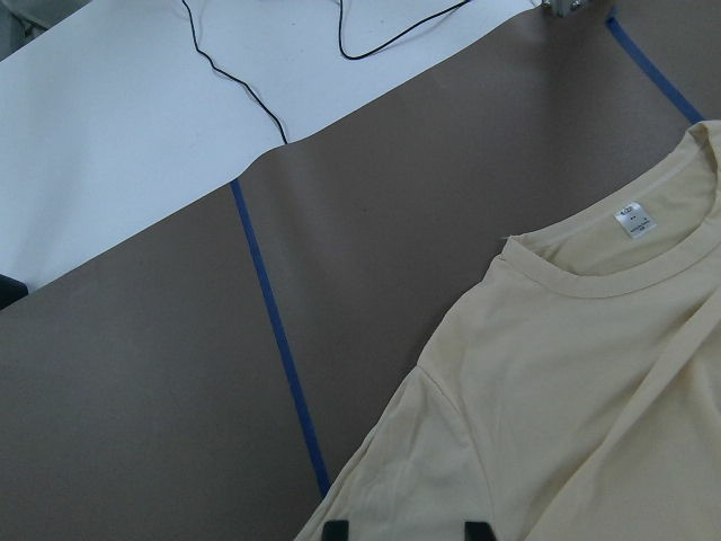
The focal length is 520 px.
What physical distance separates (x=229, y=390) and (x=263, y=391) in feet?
0.116

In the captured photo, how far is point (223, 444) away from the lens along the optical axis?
45.7 centimetres

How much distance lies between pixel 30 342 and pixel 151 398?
7.63 inches

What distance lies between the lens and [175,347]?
513mm

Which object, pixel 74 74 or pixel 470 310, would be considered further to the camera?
pixel 74 74

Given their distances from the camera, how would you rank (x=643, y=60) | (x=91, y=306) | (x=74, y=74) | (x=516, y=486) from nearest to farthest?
(x=516, y=486) < (x=643, y=60) < (x=91, y=306) < (x=74, y=74)

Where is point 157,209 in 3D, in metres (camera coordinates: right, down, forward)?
(-0.289, -0.084, 0.734)

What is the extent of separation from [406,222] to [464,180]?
2.55 inches

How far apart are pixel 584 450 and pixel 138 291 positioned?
0.451m

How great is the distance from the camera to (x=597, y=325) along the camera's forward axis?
0.388 metres

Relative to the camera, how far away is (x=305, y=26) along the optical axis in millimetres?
775

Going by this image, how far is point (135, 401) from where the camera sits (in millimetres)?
505

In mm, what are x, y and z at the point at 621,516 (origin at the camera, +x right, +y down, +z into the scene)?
(170, 162, 339)

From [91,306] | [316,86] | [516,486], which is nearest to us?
[516,486]

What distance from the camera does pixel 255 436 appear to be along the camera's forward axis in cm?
45.0

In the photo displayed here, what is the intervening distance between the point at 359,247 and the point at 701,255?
0.271 m

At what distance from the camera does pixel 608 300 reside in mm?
392

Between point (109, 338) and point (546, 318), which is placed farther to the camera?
point (109, 338)

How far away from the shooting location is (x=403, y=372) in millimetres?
427

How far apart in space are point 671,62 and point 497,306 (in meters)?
0.262

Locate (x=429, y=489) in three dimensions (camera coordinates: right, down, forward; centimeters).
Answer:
(5.0, 16.3, 38.6)

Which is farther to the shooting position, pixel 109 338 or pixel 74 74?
pixel 74 74

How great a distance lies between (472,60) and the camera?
51.9 cm
